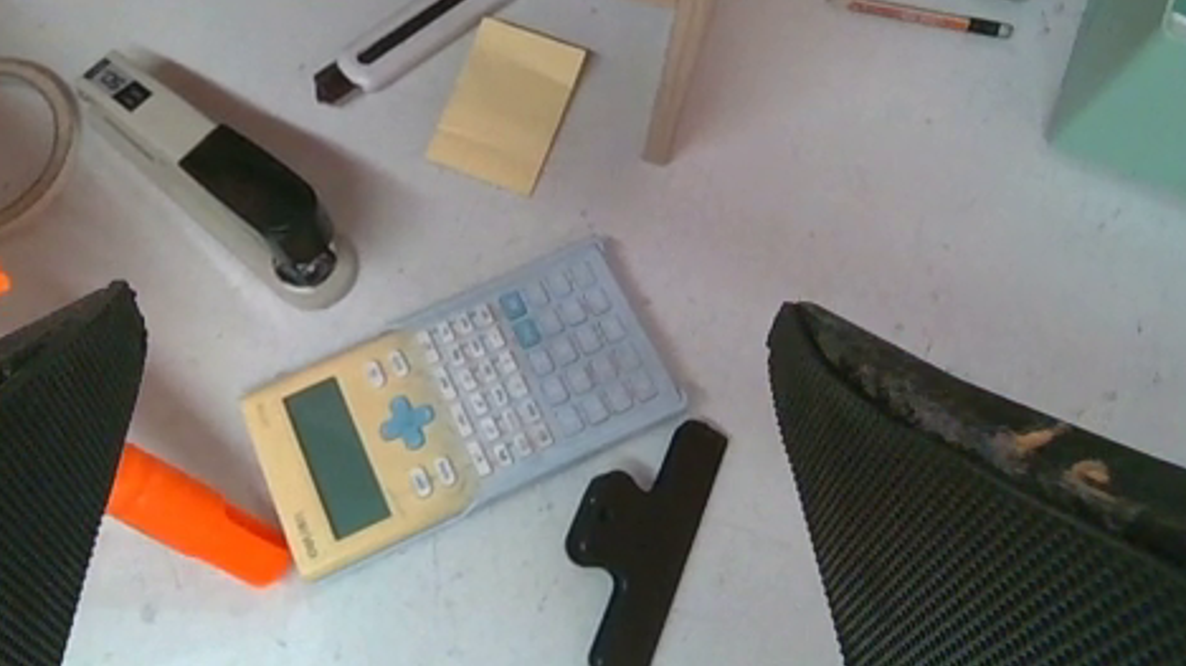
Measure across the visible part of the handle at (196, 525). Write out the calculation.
Real span ≈ 2.2 cm
Endpoints: (183, 550), (214, 492)
Span in the image = √((214 - 183)² + (550 - 492)²) = 66 px
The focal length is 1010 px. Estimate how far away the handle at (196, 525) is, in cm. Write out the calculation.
Distance = focal length · real span / span in the image = 1010 · 2.2 / 66 = 33.7 cm
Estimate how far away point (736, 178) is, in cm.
44.8
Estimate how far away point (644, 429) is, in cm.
39.8
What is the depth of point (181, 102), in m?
0.424
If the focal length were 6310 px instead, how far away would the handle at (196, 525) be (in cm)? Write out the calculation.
Distance = focal length · real span / span in the image = 6310 · 2.2 / 66 = 210.3 cm
